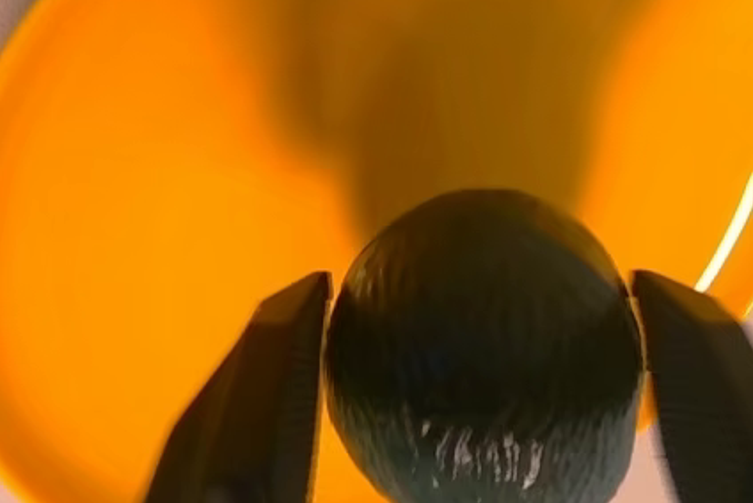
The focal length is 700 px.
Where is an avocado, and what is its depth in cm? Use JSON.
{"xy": [482, 356], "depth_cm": 10.4}
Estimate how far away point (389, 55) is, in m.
0.148
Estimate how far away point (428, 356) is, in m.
0.106
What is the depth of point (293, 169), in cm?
15.7
